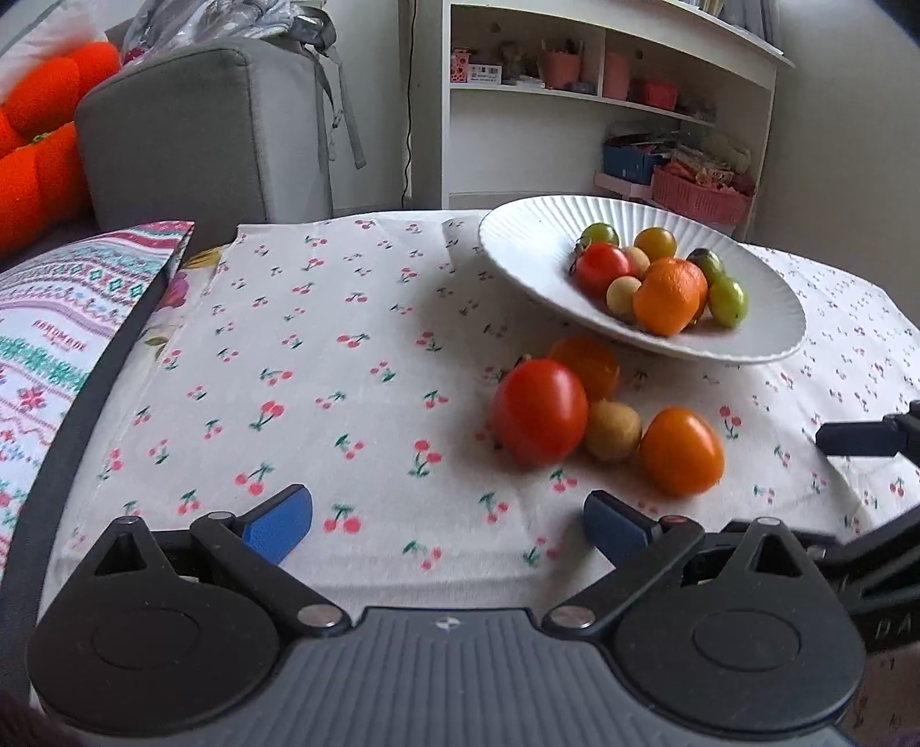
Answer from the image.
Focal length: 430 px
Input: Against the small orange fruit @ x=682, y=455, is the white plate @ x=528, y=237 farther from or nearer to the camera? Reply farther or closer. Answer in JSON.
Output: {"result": "farther"}
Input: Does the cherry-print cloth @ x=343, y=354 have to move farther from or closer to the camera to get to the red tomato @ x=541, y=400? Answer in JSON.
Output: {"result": "closer"}
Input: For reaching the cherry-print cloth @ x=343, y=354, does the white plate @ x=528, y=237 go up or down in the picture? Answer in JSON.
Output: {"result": "down"}
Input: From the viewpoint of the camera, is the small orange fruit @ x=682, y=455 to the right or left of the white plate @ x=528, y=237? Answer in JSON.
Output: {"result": "right"}
